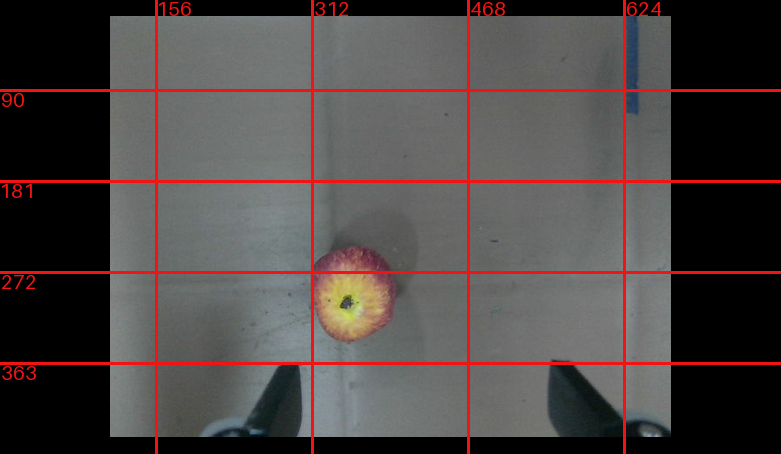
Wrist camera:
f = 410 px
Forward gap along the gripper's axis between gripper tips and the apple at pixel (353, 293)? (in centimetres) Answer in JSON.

{"result_cm": 12.3}

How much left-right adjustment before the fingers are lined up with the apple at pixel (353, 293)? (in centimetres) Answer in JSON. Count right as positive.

{"right_cm": -3.9}

